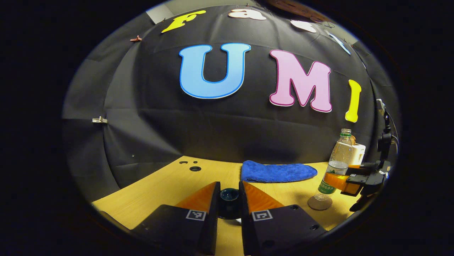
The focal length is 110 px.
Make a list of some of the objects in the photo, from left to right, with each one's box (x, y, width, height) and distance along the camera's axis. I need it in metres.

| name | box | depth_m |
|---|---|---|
| blue letter U | [179, 43, 72, 55] | 0.431 |
| blue cloth | [241, 160, 76, 23] | 0.444 |
| pink letter M | [270, 50, 62, 62] | 0.377 |

